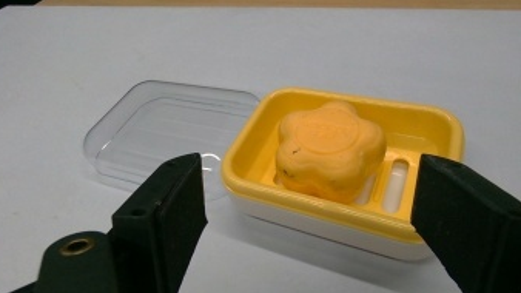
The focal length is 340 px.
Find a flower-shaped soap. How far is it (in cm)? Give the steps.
Position in the image: (332, 148)
Opposite edges: (280, 136), (380, 161)
Apparent size = √((380 - 280)² + (161 - 136)²) = 103 px
Actual size ≈ 5.9 cm
Depth = focal length · actual size / apparent size = 340 · 5.9 / 103 = 19.5 cm
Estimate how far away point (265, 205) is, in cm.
18.4
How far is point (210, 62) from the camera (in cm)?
34.3
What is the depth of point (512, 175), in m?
0.209
